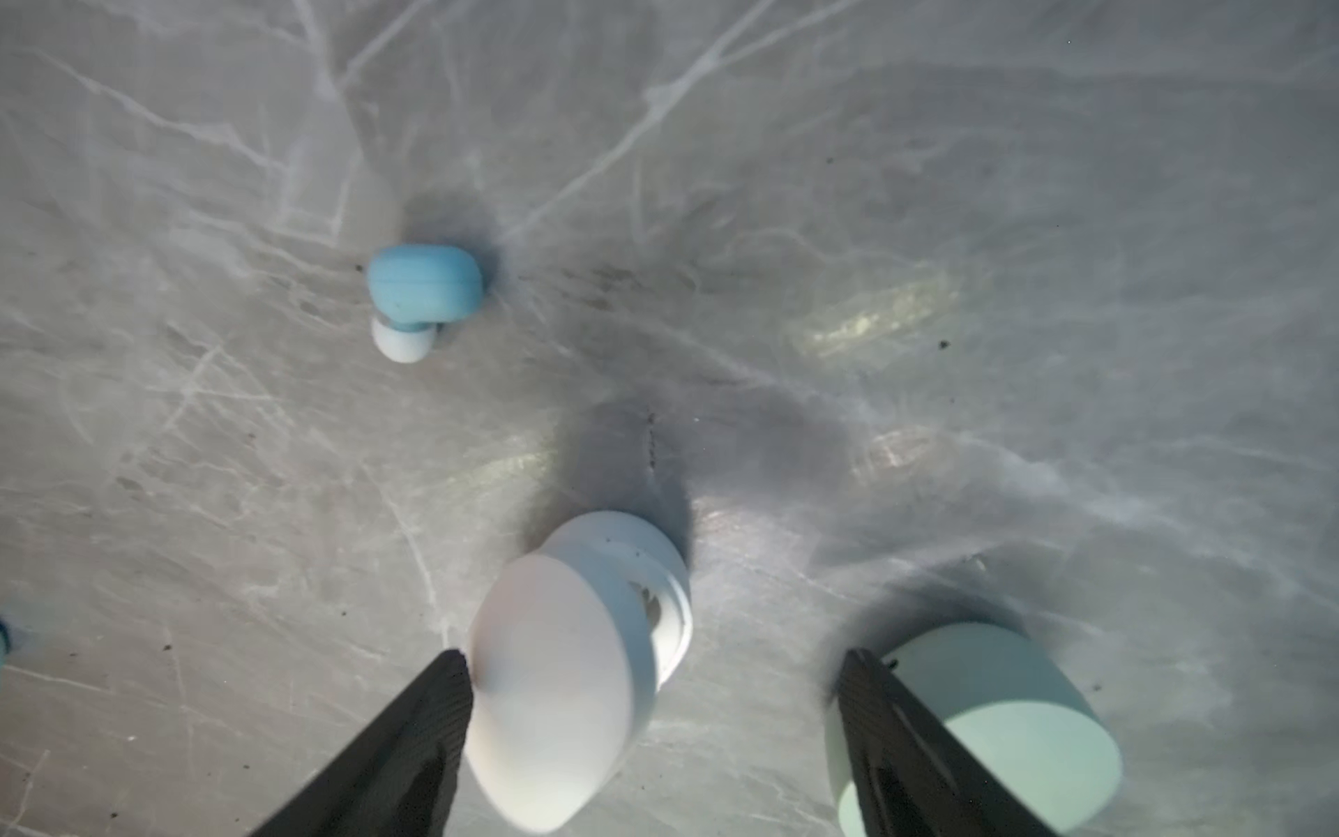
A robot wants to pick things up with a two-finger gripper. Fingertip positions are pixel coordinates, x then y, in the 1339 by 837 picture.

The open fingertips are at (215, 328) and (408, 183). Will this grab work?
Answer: No

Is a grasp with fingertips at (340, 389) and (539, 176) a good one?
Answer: Yes

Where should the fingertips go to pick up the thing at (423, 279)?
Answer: [[364, 202], [490, 373]]

